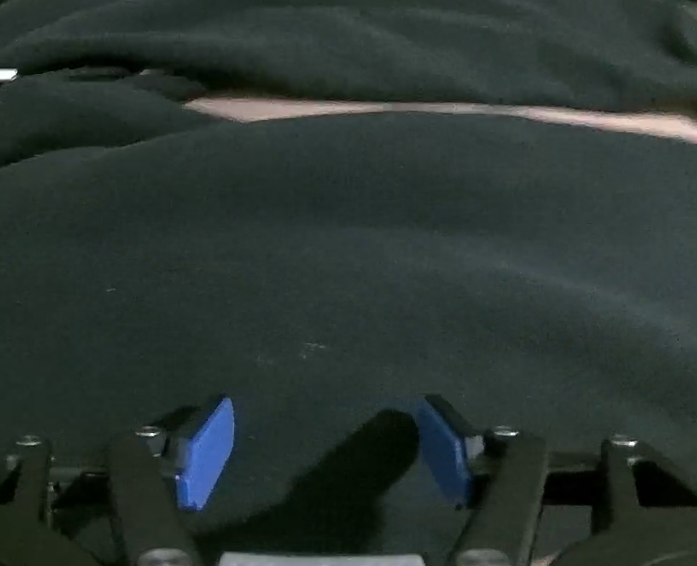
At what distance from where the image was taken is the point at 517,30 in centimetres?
33.9

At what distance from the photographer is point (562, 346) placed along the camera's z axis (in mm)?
172

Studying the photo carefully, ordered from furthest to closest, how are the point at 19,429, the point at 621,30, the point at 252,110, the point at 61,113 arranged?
the point at 621,30 > the point at 252,110 > the point at 61,113 > the point at 19,429

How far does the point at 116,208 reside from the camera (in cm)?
16.9

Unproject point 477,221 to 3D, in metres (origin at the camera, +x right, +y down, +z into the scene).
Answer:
(0.047, -0.023, 0.194)

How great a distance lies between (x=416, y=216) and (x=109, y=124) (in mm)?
125

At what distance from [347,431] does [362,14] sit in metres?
0.265

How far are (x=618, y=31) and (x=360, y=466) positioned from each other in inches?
17.34

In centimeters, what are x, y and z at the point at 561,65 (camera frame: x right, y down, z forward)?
(15.0, -15.3, 34.0)

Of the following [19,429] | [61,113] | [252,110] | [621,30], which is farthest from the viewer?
[621,30]

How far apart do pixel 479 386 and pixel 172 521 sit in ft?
0.383

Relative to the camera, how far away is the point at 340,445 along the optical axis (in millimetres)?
152

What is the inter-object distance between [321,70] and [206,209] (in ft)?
0.433

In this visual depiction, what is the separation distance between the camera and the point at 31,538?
59 mm

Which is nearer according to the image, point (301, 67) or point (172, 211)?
point (172, 211)

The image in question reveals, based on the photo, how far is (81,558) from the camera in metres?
0.058

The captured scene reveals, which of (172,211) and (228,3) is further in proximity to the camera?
(228,3)

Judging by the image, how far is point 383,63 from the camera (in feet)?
0.936

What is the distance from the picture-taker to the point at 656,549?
0.197ft

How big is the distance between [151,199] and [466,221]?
0.361 feet

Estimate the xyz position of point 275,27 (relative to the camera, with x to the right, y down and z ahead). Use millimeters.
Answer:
(-40, -146, 285)

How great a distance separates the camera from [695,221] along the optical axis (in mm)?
225

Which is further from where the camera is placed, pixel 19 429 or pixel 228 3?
pixel 228 3
